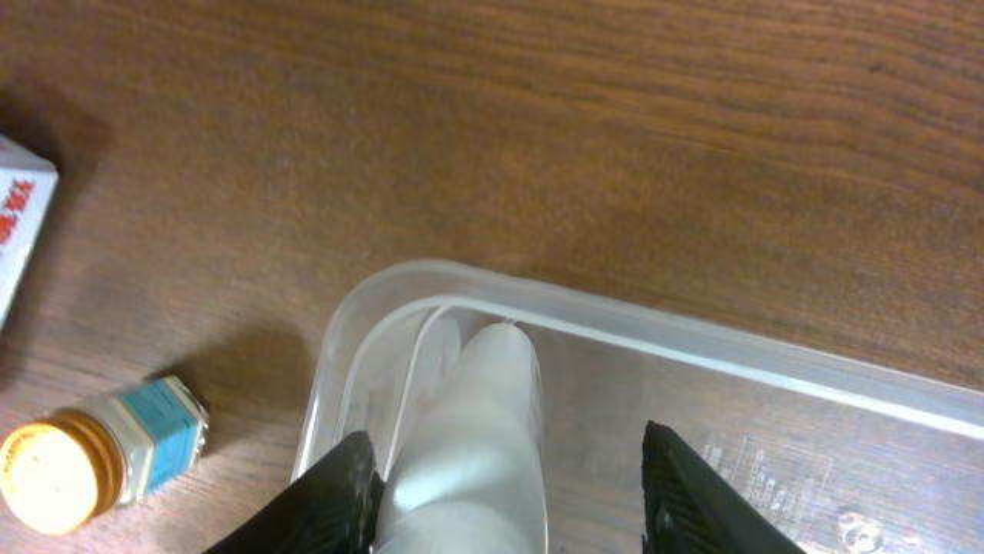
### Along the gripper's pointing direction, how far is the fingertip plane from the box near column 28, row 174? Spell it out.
five inches

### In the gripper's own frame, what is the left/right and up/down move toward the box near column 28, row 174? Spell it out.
left seven inches, up one inch

